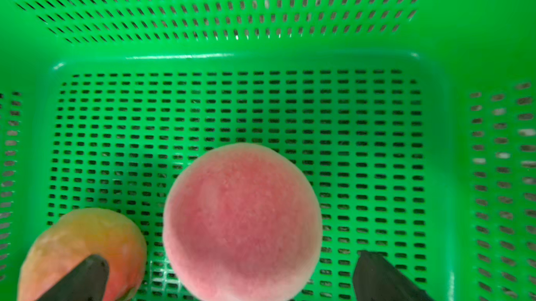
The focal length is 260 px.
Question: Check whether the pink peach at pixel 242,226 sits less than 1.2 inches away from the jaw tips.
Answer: Yes.

